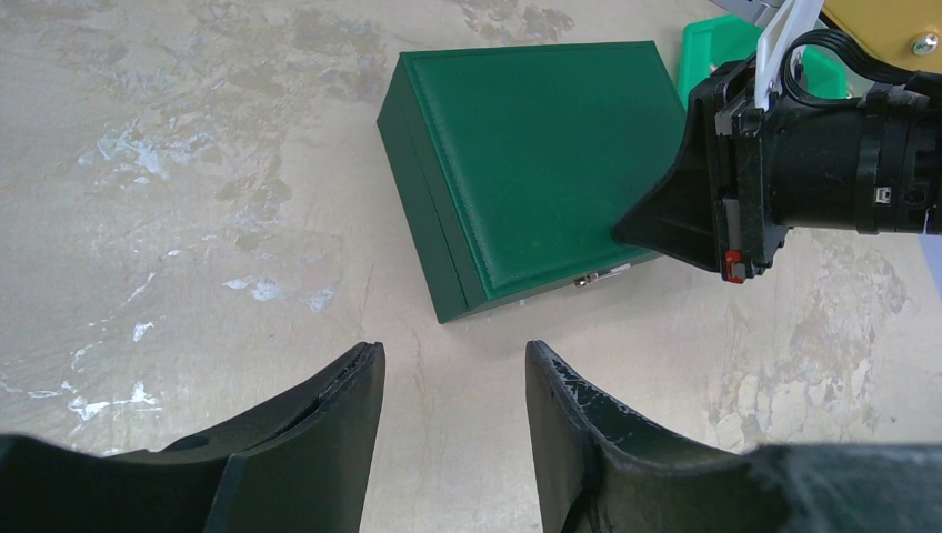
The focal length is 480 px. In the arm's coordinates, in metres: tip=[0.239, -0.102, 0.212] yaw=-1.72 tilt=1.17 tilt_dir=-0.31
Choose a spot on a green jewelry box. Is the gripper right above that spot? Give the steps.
Green jewelry box: at (531, 132)
Where the gripper would land: (359, 391)
Error right in the image ≈ 0.088 m
Error up in the image ≈ 0.167 m
Image right, in the arm's axes = (cos(yaw), sin(yaw)) = (cos(-1.72), sin(-1.72)) = (-0.149, -0.989)
Image up, in the arm's axes = (-sin(yaw), cos(yaw)) = (0.989, -0.149)
Move = error right × image right + error up × image up = 0.088 × (-0.149, -0.989) + 0.167 × (0.989, -0.149) = (0.152, -0.112) m
Target = tip + move = (0.239, -0.102) + (0.152, -0.112) = (0.391, -0.214) m
Length of the move = √(0.152² + (-0.112)²) = 0.189 m
Lined up (within 0.02 m)? 0.189 ≥ 0.02, so no
